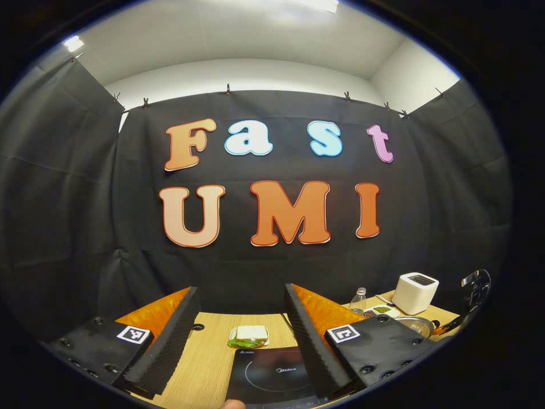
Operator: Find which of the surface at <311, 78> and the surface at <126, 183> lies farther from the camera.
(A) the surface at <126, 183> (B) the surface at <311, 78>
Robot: (B)
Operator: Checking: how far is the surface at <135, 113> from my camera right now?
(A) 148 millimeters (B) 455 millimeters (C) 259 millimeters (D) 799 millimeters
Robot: (D)
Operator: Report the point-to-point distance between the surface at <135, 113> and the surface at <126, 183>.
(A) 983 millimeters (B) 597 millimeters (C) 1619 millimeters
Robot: (B)
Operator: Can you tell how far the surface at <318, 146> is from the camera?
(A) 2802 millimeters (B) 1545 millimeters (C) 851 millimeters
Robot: (C)
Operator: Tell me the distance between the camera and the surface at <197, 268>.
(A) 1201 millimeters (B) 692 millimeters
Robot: (B)
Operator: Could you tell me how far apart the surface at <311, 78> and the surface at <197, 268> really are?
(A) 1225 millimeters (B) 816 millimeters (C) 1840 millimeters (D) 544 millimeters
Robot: (C)
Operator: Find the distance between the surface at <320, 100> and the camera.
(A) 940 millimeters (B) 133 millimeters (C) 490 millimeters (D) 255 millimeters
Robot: (A)
